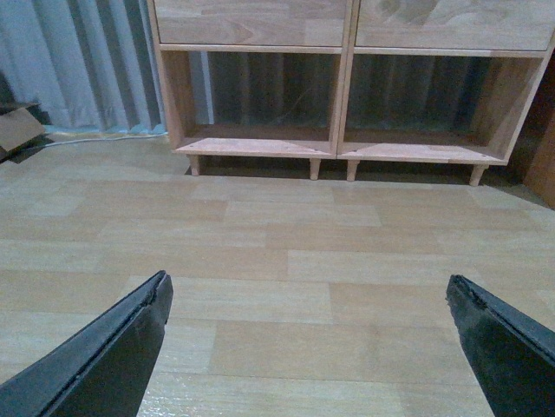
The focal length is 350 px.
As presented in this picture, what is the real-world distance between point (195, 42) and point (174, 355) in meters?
0.86

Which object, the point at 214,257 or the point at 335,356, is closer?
the point at 335,356

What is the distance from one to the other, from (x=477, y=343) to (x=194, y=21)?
111.4cm

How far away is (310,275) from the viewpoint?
0.86 meters

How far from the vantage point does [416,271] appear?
885mm

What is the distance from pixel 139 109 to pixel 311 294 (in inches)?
51.93

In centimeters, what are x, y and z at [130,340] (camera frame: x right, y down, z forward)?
(-3.3, 2.9, 7.8)

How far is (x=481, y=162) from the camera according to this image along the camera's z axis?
4.142 ft

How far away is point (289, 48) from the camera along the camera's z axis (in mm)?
1018

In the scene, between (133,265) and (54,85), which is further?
(54,85)

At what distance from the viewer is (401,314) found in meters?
0.76

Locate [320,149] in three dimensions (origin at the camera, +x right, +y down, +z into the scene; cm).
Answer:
(16.4, -24.2, 131.8)

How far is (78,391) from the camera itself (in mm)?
62

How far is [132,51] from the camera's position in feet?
4.88

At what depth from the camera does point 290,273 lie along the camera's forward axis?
2.865ft

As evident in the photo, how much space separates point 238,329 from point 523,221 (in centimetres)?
96.9

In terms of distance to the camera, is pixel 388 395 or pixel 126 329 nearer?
pixel 126 329
